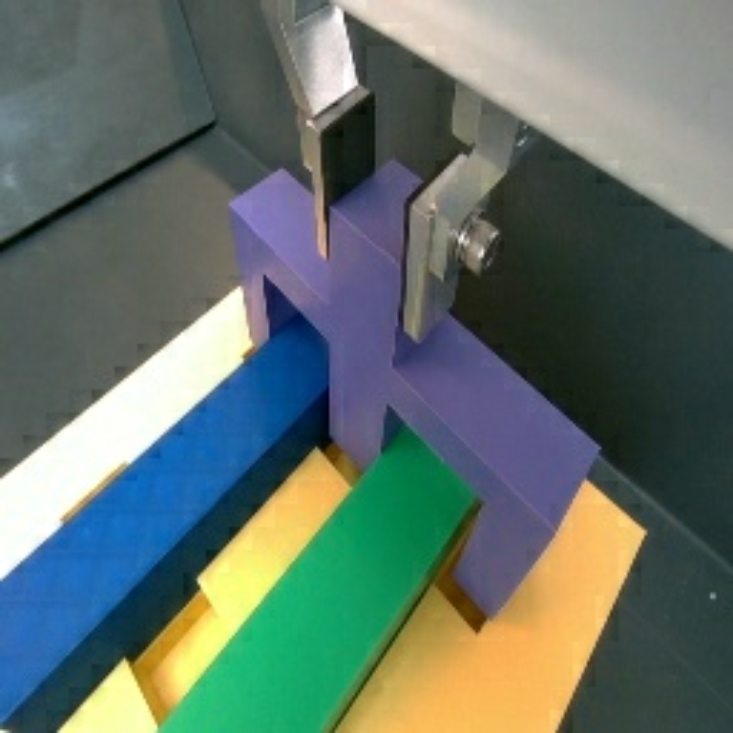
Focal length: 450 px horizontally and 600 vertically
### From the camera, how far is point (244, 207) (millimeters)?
About 192 mm

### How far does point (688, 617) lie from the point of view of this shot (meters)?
About 0.23 m

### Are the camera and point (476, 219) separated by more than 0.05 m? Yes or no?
Yes

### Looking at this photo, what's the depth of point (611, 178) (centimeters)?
About 23 cm

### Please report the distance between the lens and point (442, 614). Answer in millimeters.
About 181 mm

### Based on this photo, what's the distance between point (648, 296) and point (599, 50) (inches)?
About 8 in

